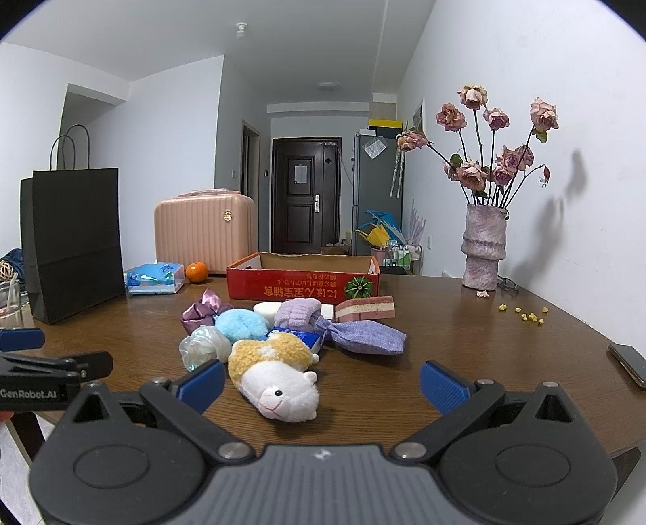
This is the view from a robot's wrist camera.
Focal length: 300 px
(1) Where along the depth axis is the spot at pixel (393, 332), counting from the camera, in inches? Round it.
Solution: 16 in
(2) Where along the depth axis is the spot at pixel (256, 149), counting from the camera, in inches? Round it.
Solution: 161 in
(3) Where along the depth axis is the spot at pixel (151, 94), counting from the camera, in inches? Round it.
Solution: 99 in
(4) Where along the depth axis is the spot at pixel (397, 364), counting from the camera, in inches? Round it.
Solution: 15 in
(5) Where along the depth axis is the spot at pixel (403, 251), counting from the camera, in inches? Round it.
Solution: 87 in
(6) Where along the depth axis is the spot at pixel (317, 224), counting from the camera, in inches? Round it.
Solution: 199 in
